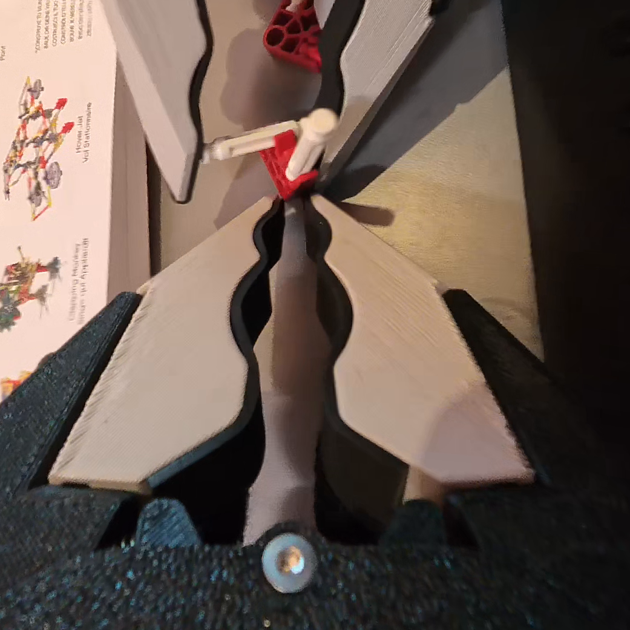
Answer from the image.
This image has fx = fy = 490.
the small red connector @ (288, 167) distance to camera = 13 centimeters
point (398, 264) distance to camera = 10 centimeters
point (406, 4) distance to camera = 11 centimeters
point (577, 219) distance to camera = 12 centimeters
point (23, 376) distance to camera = 16 centimeters
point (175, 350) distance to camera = 8 centimeters
